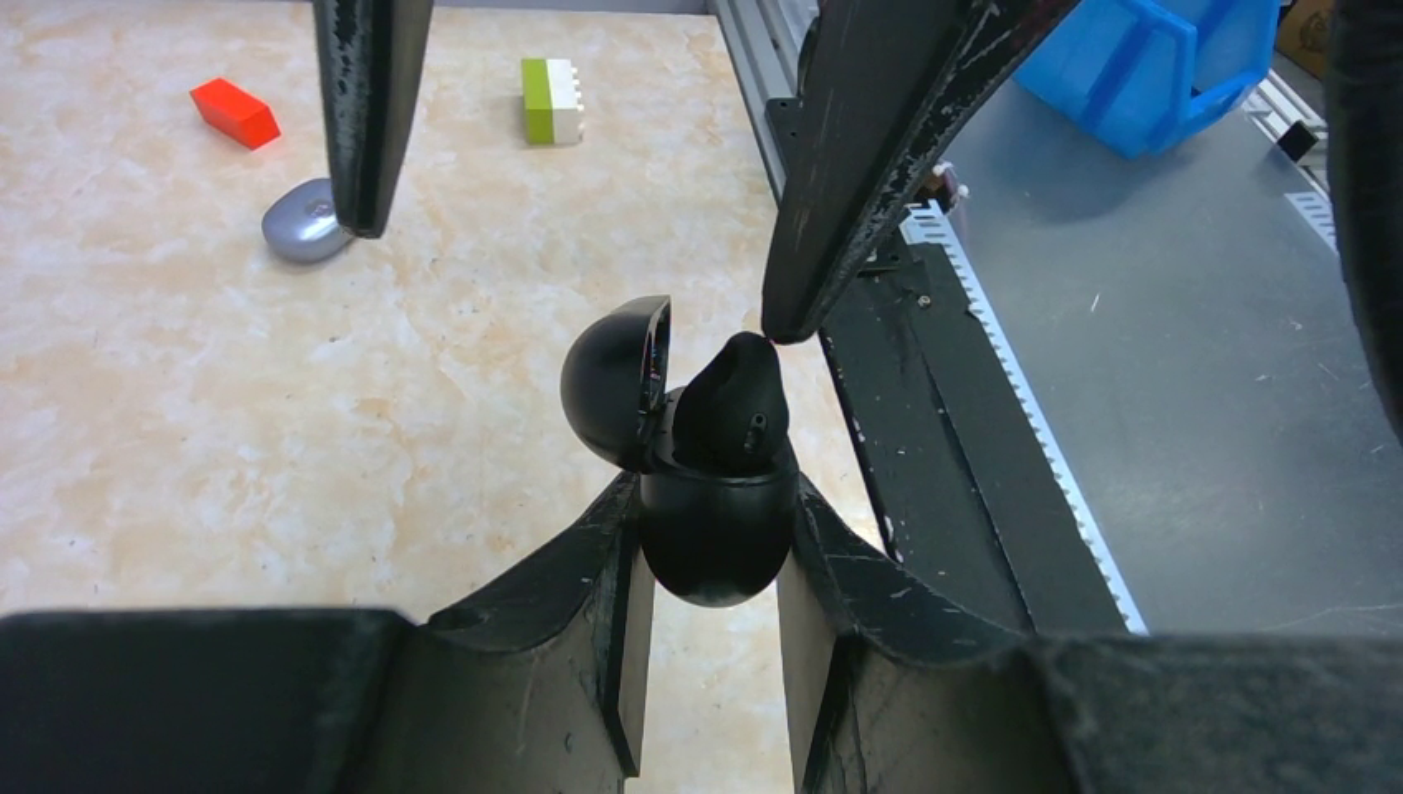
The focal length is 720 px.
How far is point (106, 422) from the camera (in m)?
0.380
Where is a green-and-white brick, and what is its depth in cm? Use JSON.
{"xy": [548, 73], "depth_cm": 54.8}
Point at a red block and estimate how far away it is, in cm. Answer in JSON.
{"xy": [235, 114], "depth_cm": 49.4}
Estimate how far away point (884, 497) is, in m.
0.417
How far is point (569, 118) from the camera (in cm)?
54.0
